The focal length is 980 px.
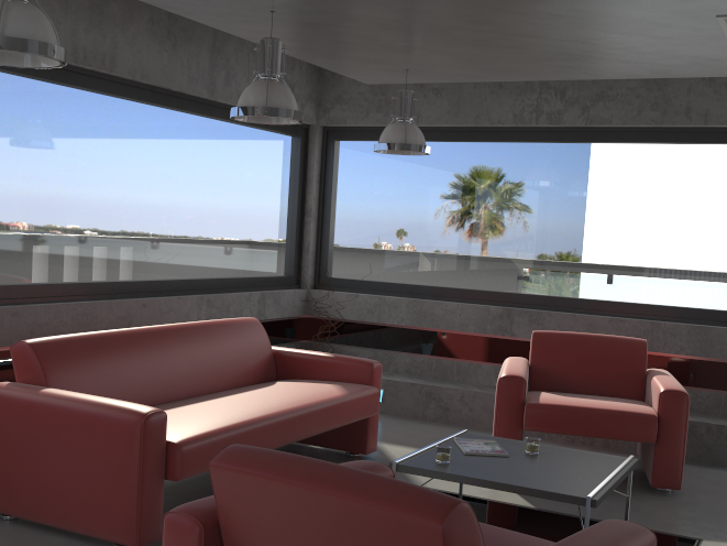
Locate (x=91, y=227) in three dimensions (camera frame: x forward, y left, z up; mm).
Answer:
(6471, 1823, 307)

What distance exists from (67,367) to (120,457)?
82 centimetres

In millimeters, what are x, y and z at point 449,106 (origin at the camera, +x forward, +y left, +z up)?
(8360, -719, 1404)

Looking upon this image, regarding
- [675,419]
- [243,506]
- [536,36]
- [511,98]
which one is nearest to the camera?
[243,506]

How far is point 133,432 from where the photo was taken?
4298 mm

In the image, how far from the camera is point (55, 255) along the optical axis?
618 centimetres

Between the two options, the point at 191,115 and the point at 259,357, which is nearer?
the point at 259,357

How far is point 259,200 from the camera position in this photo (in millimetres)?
8374

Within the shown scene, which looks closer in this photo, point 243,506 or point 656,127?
point 243,506

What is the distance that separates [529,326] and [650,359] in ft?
3.21

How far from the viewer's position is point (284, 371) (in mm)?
6752

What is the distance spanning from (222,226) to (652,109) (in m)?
3.47

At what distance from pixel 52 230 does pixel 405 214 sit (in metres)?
3.52

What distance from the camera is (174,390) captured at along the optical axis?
18.6ft

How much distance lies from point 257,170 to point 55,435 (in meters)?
4.20

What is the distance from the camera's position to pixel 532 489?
4404 millimetres

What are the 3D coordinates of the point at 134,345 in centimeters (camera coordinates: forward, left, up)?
(548, 130, -41)

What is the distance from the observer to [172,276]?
24.0 ft

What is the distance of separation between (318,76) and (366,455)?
3.75m

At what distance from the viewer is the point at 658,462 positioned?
615 cm

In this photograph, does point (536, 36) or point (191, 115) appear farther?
point (191, 115)

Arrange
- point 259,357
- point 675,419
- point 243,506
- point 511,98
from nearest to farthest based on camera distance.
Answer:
1. point 243,506
2. point 675,419
3. point 259,357
4. point 511,98

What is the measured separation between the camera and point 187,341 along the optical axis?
233 inches
